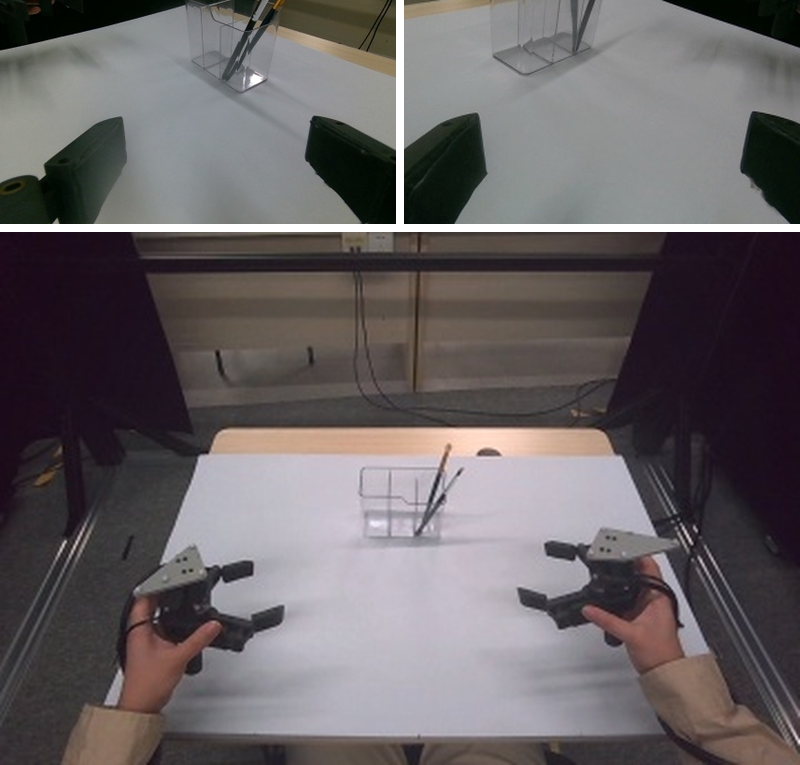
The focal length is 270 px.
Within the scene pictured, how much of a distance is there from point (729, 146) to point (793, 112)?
14.6cm

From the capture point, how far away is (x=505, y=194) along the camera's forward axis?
0.569 ft

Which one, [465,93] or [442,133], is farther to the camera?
[465,93]

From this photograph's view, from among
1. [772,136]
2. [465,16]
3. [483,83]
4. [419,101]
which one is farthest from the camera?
[465,16]

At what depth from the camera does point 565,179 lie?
193mm

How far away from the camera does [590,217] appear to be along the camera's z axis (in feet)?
0.576

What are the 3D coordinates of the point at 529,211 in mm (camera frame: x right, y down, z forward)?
(-46, 63, 169)

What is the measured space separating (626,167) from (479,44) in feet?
0.765

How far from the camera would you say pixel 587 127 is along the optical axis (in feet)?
0.795

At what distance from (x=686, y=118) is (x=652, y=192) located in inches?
4.43

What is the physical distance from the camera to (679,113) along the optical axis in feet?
0.954

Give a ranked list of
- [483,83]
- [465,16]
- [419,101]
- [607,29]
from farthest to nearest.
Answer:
[607,29] > [465,16] > [483,83] > [419,101]

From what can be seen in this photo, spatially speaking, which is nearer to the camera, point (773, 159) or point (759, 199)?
point (773, 159)

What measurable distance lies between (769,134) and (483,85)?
0.800ft

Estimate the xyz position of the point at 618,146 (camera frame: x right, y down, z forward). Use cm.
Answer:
(1.4, 3.0, 23.2)

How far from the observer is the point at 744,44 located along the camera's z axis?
515 millimetres

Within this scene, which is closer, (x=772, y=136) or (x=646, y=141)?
(x=772, y=136)

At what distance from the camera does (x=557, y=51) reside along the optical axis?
1.007ft

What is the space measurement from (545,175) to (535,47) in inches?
5.50

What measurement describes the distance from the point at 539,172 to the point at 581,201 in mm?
37

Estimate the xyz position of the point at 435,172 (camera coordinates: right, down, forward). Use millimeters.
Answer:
(-41, 15, 63)

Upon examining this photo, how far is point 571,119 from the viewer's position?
9.67 inches

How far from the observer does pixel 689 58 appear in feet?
1.342
